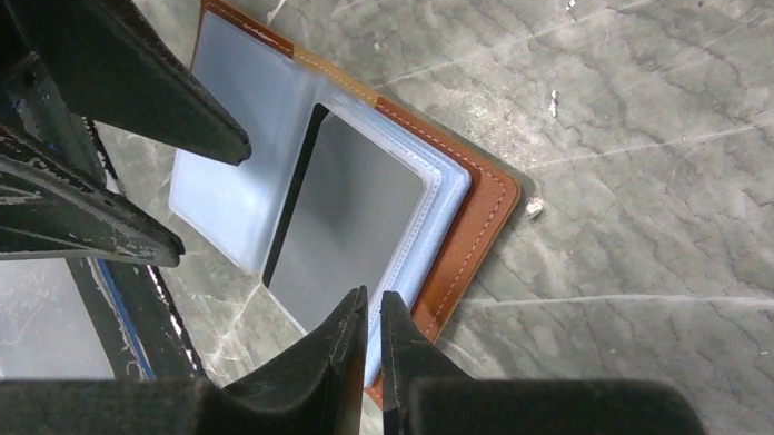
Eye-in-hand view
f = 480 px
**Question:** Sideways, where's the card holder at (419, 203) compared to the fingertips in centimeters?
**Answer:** right by 1.5cm

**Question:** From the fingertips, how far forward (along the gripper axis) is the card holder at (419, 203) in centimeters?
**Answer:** 2.4cm

